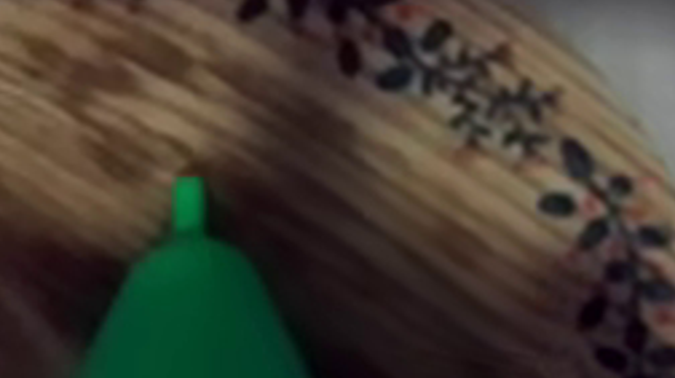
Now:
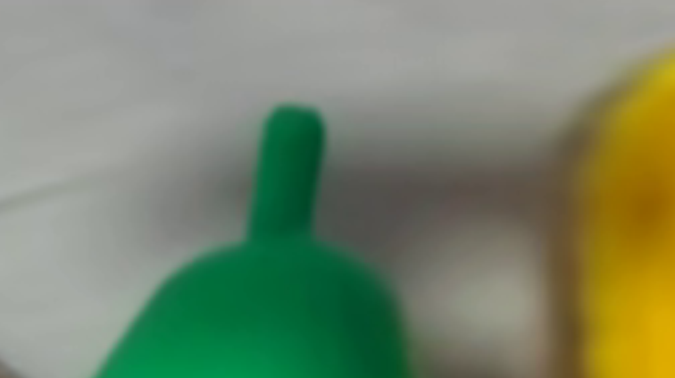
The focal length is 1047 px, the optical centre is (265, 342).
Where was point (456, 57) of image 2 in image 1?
out of view
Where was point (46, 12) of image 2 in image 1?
out of view
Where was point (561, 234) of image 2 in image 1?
out of view
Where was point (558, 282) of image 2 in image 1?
out of view
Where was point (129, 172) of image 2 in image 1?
out of view
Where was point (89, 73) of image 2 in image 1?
out of view
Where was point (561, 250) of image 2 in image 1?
out of view
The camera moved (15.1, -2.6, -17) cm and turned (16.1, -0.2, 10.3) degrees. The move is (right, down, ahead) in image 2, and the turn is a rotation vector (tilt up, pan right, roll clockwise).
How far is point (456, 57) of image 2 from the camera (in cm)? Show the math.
Match in image 1: out of view, so can't triangulate
Depth ≈ 35.3 cm
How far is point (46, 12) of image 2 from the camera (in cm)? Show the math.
Match in image 1: out of view, so can't triangulate
Depth ≈ 38.4 cm
